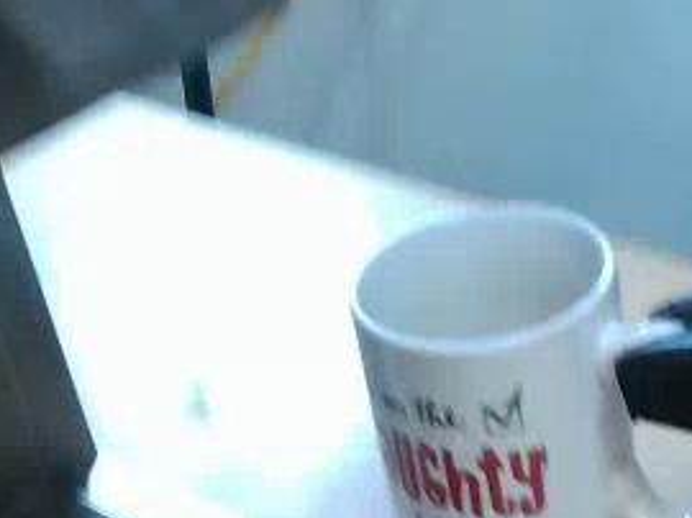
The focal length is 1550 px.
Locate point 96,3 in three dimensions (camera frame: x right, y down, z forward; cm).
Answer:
(-4.6, -4.7, 29.6)

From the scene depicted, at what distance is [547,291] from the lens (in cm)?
49.3

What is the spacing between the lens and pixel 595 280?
469 millimetres

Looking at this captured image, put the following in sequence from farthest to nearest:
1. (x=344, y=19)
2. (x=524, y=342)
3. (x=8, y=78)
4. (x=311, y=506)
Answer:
(x=344, y=19), (x=311, y=506), (x=524, y=342), (x=8, y=78)

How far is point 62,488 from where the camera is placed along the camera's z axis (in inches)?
18.81

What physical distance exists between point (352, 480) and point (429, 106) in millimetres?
998

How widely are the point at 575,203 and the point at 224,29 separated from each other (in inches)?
46.70

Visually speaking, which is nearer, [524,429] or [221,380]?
[524,429]

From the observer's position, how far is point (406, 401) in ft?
1.472

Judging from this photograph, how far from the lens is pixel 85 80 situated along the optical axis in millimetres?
299

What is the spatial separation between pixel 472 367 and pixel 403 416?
36 mm

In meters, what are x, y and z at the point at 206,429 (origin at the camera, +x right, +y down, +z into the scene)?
(-0.054, 0.066, 0.596)

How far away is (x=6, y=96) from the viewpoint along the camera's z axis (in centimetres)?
28.4

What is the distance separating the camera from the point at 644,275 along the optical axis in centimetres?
67.4

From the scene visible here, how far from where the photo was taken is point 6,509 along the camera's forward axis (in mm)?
465

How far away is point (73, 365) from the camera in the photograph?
0.638 metres

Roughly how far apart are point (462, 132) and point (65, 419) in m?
1.077

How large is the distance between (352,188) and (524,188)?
0.777 meters

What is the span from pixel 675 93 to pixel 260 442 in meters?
0.891

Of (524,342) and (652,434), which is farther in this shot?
(652,434)

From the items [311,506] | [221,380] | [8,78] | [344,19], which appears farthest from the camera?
[344,19]

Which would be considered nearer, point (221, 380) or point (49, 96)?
point (49, 96)

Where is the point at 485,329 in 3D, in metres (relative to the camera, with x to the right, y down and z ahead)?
(0.046, 0.023, 0.504)
